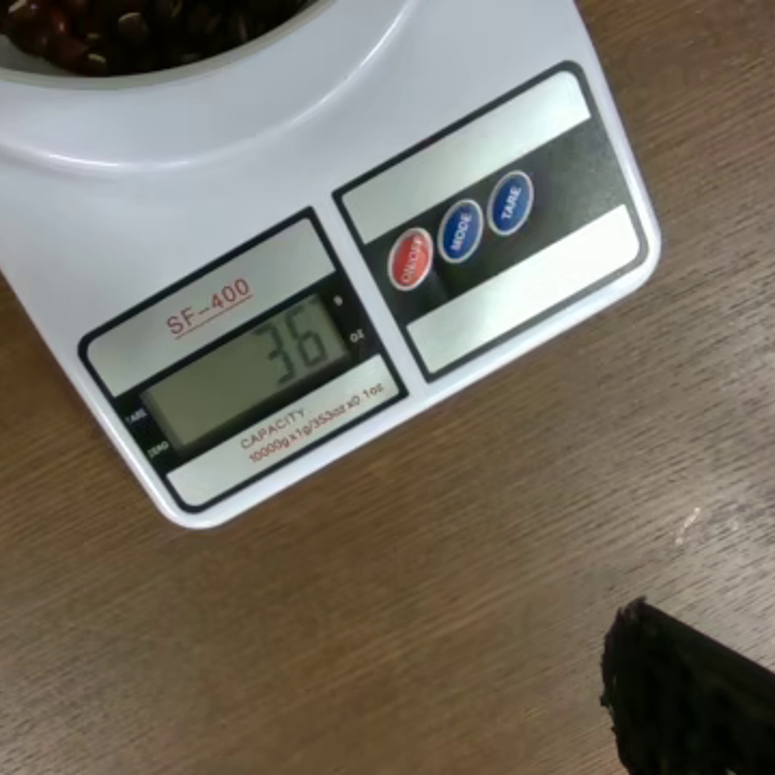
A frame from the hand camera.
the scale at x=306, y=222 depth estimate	17.2 cm.
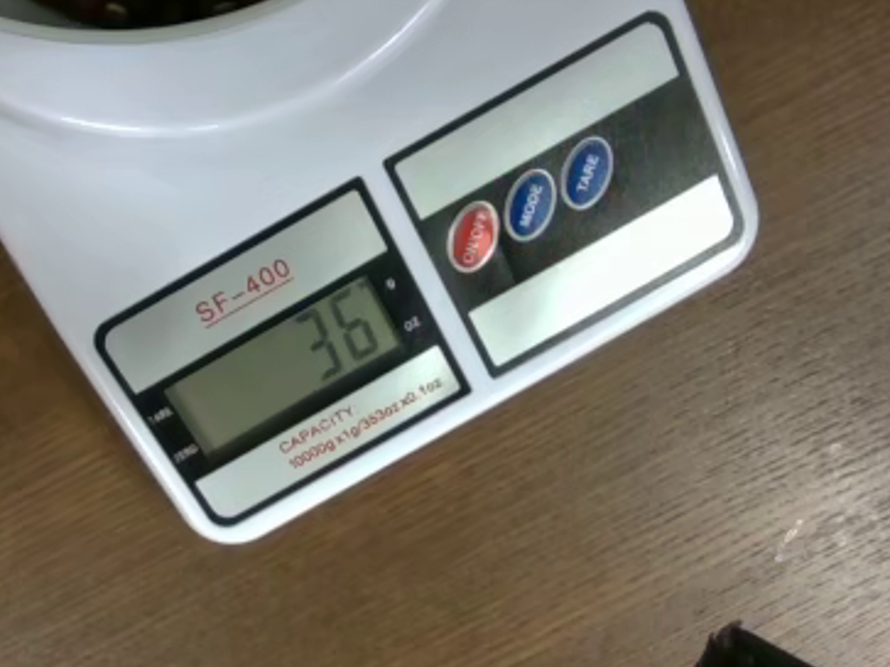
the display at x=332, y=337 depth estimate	18.0 cm.
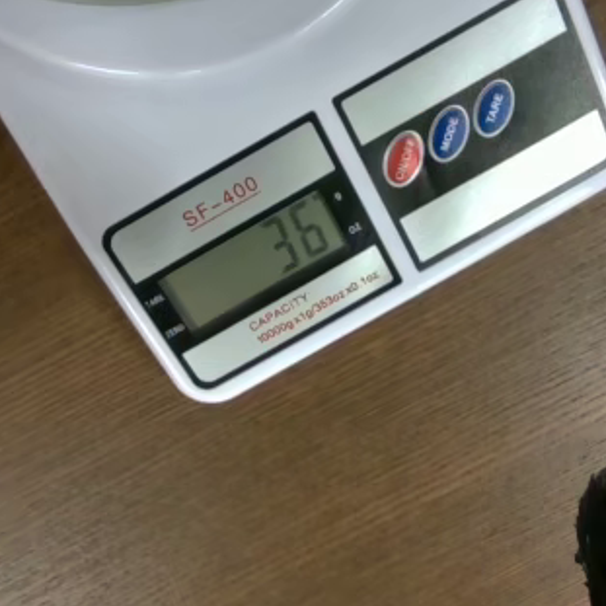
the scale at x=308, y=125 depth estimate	17.2 cm.
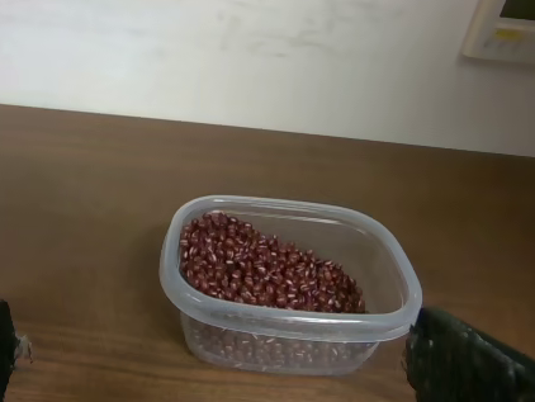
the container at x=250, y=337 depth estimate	24.4 cm.
